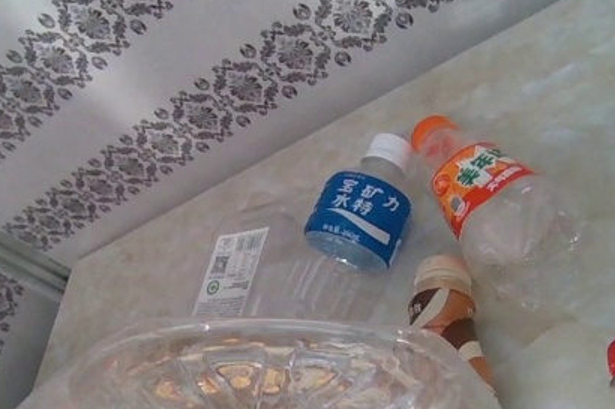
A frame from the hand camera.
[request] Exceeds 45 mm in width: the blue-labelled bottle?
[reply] yes
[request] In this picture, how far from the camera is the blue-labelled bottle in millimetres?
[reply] 378 mm
